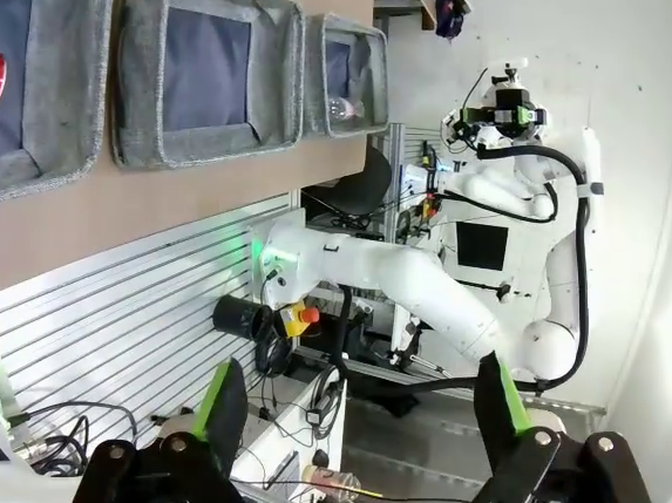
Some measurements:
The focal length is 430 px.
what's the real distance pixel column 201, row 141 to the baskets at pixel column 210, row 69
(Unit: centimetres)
I'd say 9.8 centimeters.
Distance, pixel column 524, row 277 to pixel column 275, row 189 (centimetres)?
Close to 300.2 centimeters.
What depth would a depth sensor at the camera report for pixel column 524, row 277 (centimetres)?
322.6 centimeters or so.
